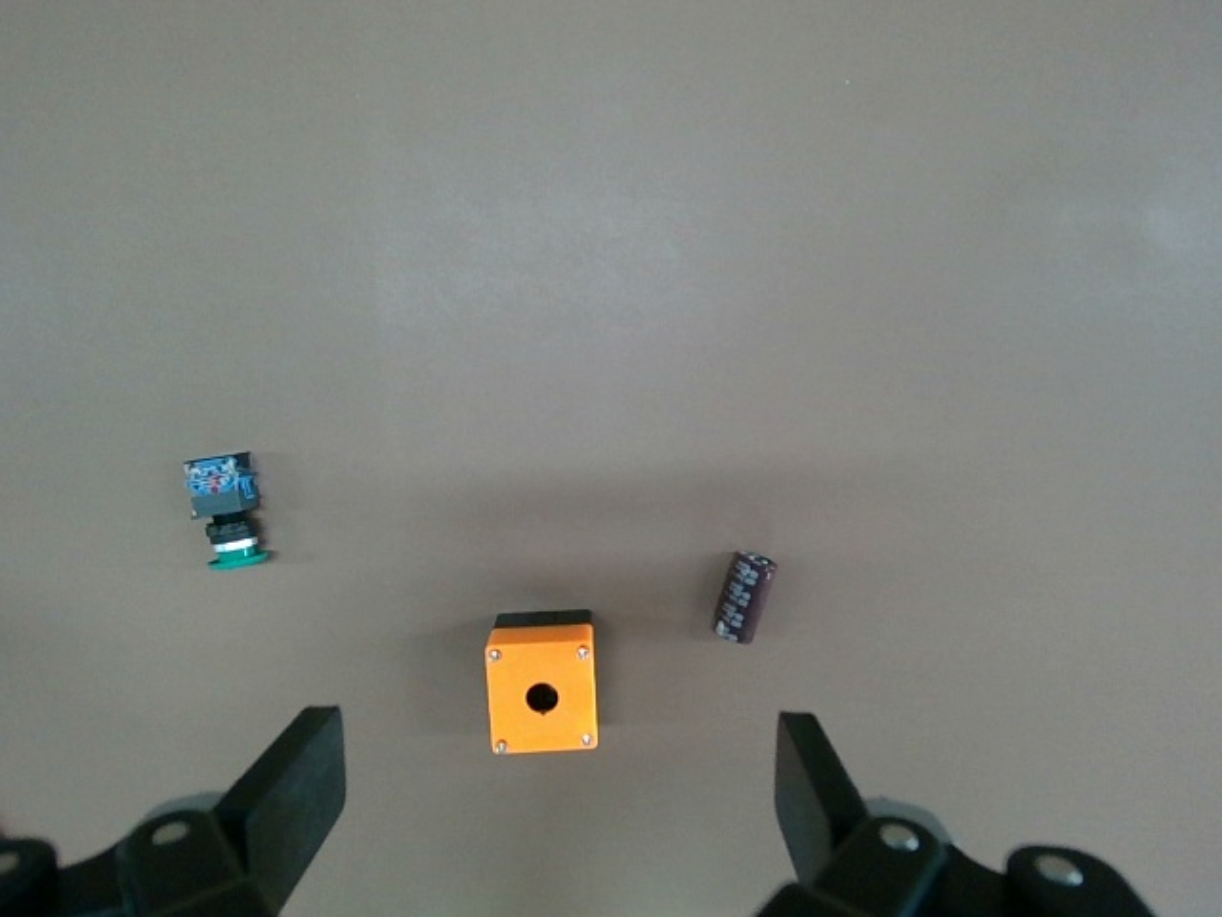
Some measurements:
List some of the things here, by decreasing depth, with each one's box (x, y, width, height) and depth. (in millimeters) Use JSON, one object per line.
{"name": "black cylindrical capacitor", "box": [714, 552, 63, 92], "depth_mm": 531}
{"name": "yellow control box", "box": [485, 611, 113, 144], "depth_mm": 495}

